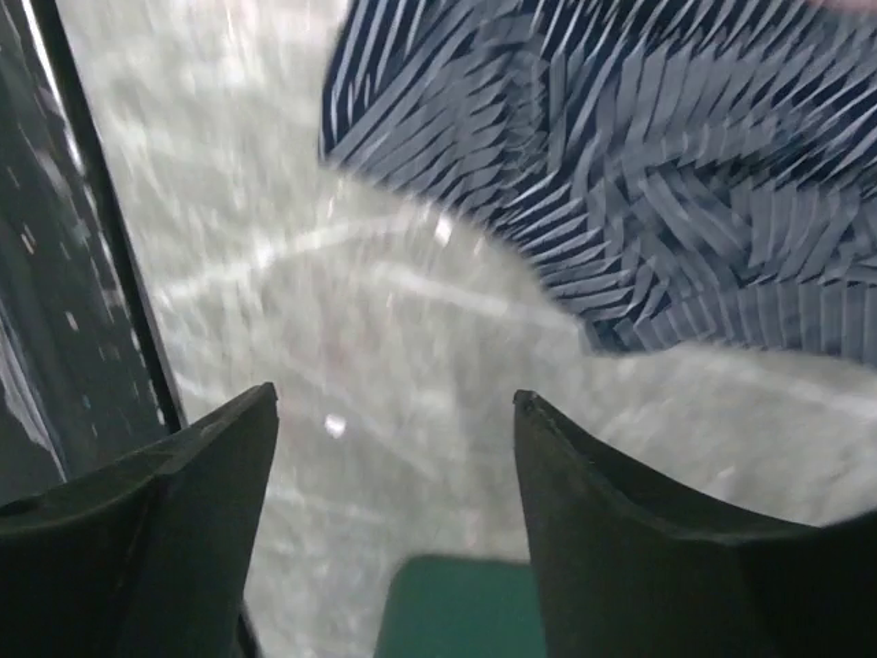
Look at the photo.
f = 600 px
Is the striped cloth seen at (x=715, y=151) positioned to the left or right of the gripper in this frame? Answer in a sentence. From the hand's current position, the striped cloth is to the right.
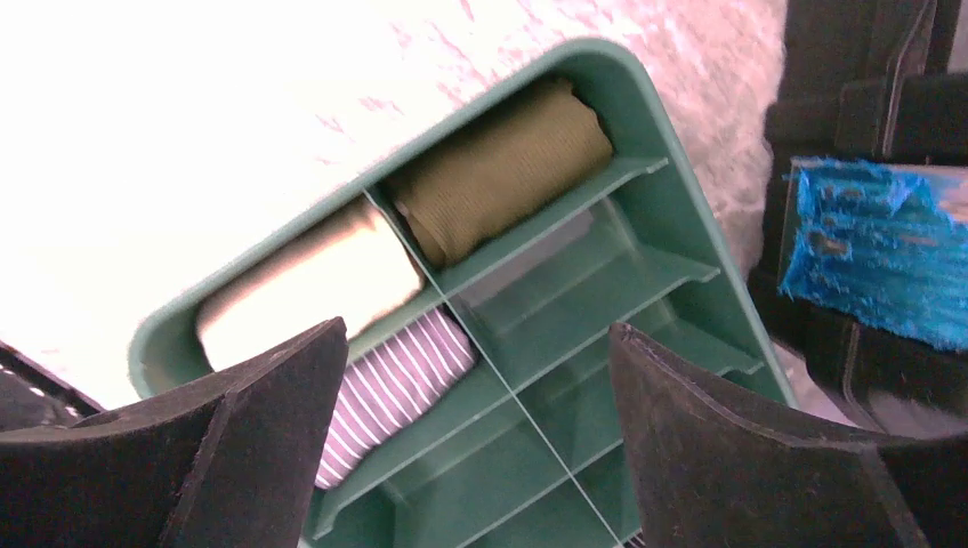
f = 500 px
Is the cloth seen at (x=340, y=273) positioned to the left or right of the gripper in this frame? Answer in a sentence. From the hand's current position, the cloth seen at (x=340, y=273) is to the left.
